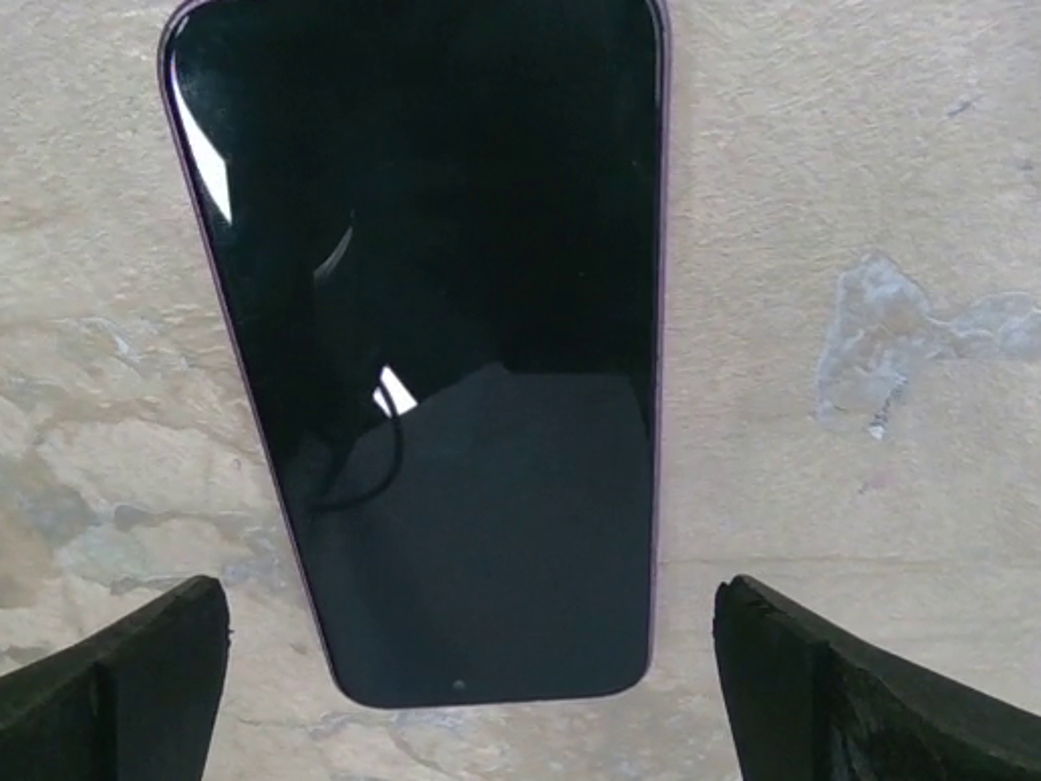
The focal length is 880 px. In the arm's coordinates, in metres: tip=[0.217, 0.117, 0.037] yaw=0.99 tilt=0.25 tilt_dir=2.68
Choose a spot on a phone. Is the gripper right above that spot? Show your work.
Phone: pixel (435, 343)
Spot straight below the gripper: (474, 502)
Gap right in the picture: about -0.007 m
Gap up in the picture: about 0.034 m
Picture right, in the arm's axes = (cos(yaw), sin(yaw)) = (cos(0.99), sin(0.99)) = (0.549, 0.836)
Picture up, in the arm's axes = (-sin(yaw), cos(yaw)) = (-0.836, 0.549)
Move = gap right * picture right + gap up * picture up = -0.007 * (0.549, 0.836) + 0.034 * (-0.836, 0.549) = (-0.032, 0.013) m
New position = tip + move = (0.217, 0.117) + (-0.032, 0.013) = (0.185, 0.130) m
Length of the move = sqrt((-0.032)^2 + 0.013^2) = 0.035 m
Lined up (within 0.02 m)? 0.035 >= 0.02, so no
